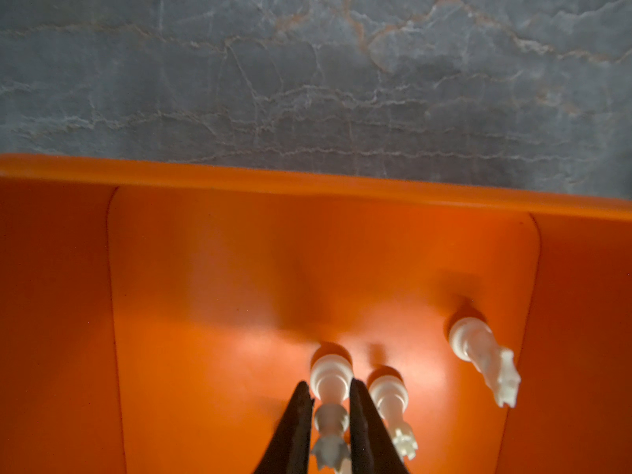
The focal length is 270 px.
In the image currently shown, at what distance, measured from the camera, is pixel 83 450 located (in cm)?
10.9

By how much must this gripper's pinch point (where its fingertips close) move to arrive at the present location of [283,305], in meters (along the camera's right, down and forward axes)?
(-0.019, -0.024, 0.024)

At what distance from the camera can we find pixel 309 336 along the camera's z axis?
0.119m

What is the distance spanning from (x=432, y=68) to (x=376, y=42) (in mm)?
24

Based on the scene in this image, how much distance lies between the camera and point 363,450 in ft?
0.202

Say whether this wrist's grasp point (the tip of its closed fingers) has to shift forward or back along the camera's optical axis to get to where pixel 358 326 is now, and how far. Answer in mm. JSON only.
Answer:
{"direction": "forward", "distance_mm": 24}

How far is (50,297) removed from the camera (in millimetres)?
93

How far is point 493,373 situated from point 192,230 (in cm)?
12.7

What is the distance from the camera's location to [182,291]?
11.8 cm

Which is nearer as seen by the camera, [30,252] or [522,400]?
[30,252]

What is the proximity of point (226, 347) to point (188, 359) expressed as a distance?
0.018 m

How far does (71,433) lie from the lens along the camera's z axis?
10.3cm

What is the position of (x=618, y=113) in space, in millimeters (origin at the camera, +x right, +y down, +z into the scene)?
(123, -47, 101)

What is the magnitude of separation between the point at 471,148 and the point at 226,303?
121mm

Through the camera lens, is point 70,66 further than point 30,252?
Yes

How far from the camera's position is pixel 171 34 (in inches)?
4.17

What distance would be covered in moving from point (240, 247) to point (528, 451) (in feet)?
0.481

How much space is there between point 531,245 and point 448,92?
7.0 centimetres

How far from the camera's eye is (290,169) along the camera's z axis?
0.112 m

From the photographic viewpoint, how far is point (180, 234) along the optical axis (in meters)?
0.114

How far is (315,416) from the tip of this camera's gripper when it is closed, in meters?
0.010

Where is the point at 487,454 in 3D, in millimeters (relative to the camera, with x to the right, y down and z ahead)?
(85, 101, 125)

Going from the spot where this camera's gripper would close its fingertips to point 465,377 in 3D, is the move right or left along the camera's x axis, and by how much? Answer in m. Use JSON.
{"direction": "right", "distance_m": 0.065}

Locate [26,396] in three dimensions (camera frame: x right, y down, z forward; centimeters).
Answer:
(-8.9, 4.6, 8.6)

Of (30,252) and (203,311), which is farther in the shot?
(203,311)
